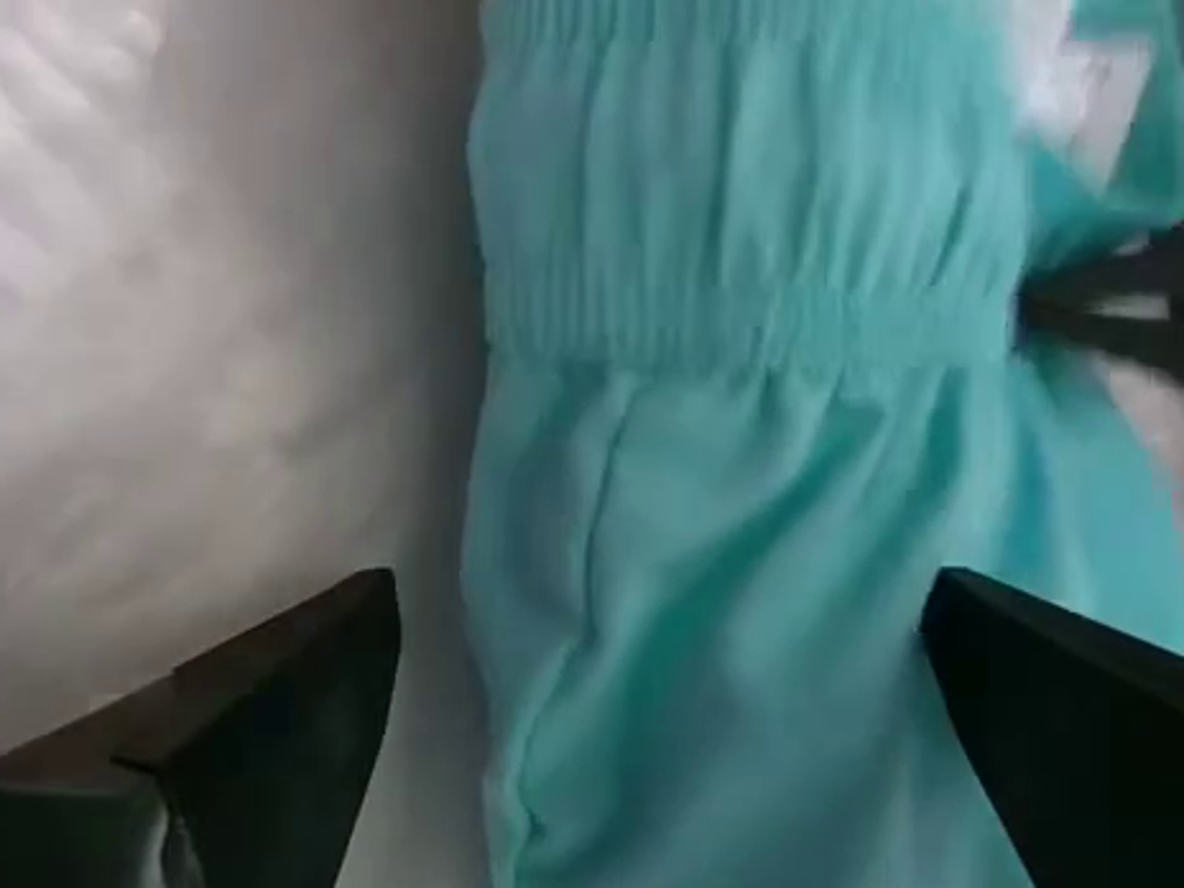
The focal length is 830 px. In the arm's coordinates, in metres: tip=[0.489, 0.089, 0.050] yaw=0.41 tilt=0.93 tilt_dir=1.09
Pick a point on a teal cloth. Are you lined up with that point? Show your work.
Teal cloth: at (733, 384)
Going straight down, the gripper lands at: (662, 610)
Gap right in the image ≈ -0.001 m
Gap up in the image ≈ 0.028 m
Image right, in the arm's axes = (cos(yaw), sin(yaw)) = (cos(0.41), sin(0.41)) = (0.917, 0.399)
Image up, in the arm's axes = (-sin(yaw), cos(yaw)) = (-0.399, 0.917)
Move = gap right · image right + gap up · image up = -0.001 · (0.917, 0.399) + 0.028 · (-0.399, 0.917) = (-0.012, 0.025) m
New position = tip + move = (0.489, 0.089) + (-0.012, 0.025) = (0.477, 0.114) m
Distance to move = √((-0.012)² + 0.025²) = 0.028 m
Lined up (within 0.02 m)? 0.028 ≥ 0.02, so no
